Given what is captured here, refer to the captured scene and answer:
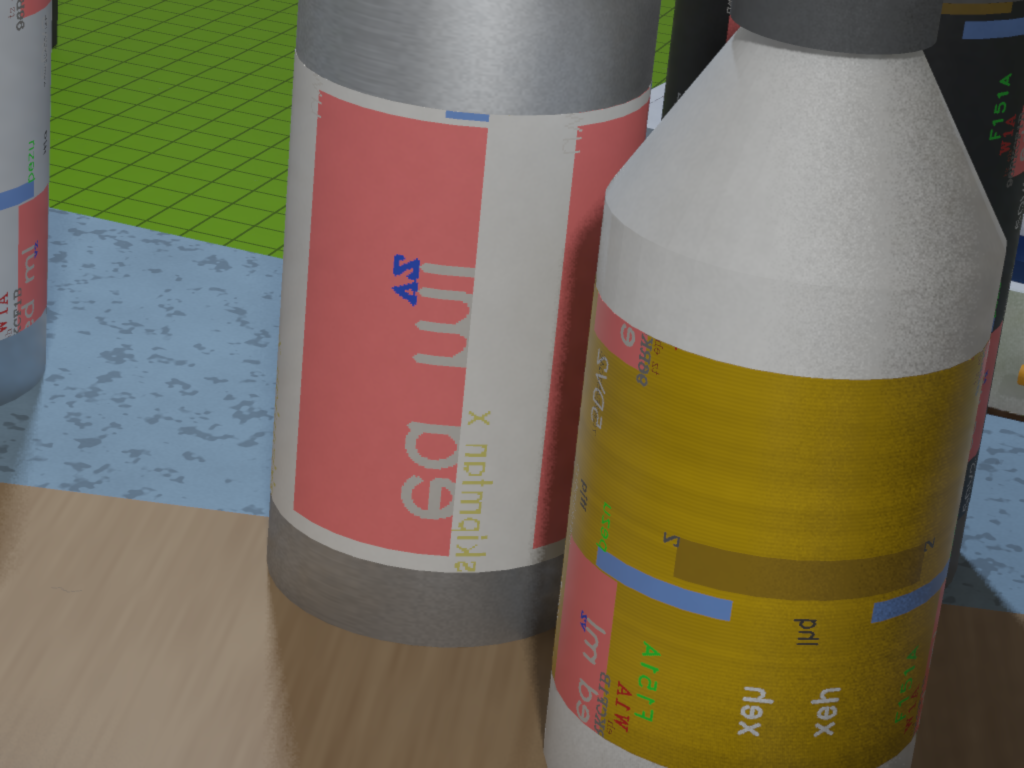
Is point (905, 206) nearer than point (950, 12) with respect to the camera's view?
Yes

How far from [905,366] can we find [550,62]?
0.082m

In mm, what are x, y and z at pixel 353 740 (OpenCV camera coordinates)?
(-26, 58, 388)

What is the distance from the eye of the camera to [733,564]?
13.59 inches

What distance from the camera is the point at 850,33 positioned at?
328 millimetres

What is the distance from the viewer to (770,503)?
1.117 ft

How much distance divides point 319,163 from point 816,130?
9.9cm

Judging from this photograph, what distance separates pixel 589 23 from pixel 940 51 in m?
0.063

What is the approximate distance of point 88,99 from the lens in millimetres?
2821

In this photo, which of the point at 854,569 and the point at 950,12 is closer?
the point at 854,569

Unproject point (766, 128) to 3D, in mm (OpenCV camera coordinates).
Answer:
(36, -36, 332)

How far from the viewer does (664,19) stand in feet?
11.243

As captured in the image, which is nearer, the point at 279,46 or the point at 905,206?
the point at 905,206

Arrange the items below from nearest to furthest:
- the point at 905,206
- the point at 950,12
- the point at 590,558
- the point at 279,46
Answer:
the point at 905,206 → the point at 590,558 → the point at 950,12 → the point at 279,46

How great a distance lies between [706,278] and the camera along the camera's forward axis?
1.089ft

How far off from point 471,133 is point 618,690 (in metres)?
0.092

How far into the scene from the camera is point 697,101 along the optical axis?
343 mm

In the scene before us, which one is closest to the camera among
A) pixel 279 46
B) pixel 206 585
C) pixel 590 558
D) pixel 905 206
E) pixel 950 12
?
pixel 905 206

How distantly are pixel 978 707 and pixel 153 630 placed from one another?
14.5 cm

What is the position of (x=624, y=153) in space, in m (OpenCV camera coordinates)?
(0.019, -0.039, 0.398)

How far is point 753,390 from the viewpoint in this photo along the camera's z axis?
334mm

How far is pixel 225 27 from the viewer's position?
3.170 meters

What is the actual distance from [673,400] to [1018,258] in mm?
1213
